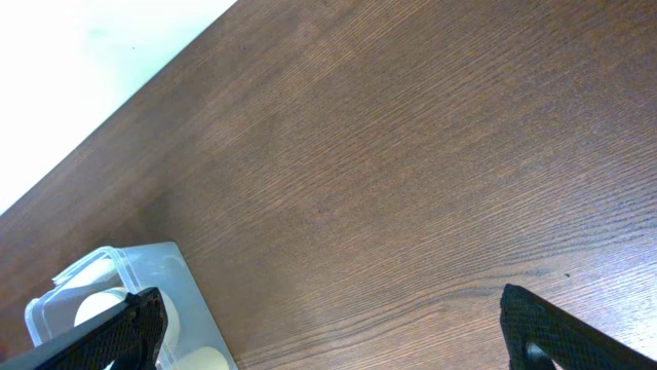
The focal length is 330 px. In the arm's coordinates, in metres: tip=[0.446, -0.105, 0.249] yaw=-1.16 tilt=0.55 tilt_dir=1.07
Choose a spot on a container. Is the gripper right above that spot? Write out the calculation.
Container: pixel (130, 268)
Spot straight below the gripper: (415, 218)
Error right in the image ≈ -0.289 m
Error up in the image ≈ -0.061 m
Image right, in the arm's axes = (cos(yaw), sin(yaw)) = (cos(-1.16), sin(-1.16)) = (0.399, -0.917)
Image up, in the arm's axes = (-sin(yaw), cos(yaw)) = (0.917, 0.399)
Move = error right · image right + error up · image up = -0.289 · (0.399, -0.917) + (-0.061) · (0.917, 0.399) = (-0.171, 0.241) m
Target = tip + move = (0.446, -0.105) + (-0.171, 0.241) = (0.275, 0.136) m
Distance to move = √((-0.171)² + 0.241²) = 0.296 m
Lined up (within 0.02 m)? 0.296 ≥ 0.02, so no
